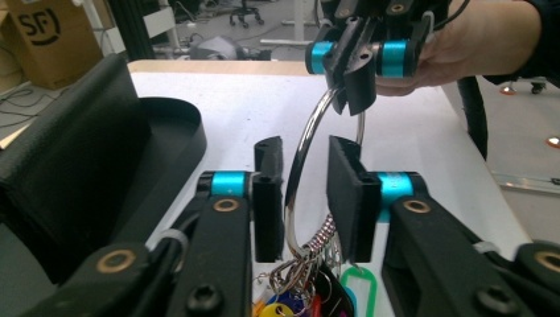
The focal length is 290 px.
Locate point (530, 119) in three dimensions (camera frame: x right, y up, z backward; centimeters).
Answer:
(124.5, 19.3, -141.5)

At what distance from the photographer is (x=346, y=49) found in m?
0.12

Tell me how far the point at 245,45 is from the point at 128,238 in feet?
8.67

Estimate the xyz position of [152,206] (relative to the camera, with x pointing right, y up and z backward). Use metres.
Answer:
(-0.098, -0.037, -0.219)

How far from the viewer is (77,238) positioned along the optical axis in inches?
7.21

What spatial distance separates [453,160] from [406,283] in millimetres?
240

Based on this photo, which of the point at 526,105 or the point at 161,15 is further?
the point at 161,15

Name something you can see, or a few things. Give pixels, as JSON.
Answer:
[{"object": "metal key ring", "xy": [307, 140]}]

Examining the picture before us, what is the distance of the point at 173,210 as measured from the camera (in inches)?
9.46

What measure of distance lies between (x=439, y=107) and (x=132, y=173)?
35.4cm

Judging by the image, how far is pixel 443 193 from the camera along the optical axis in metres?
0.24

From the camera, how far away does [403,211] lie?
0.238 feet

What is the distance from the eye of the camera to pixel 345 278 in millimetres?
186

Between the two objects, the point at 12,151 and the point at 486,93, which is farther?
the point at 486,93

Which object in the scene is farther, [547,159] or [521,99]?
[521,99]

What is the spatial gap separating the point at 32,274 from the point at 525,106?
2008 mm

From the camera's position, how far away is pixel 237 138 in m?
0.32

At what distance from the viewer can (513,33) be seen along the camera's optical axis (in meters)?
0.22
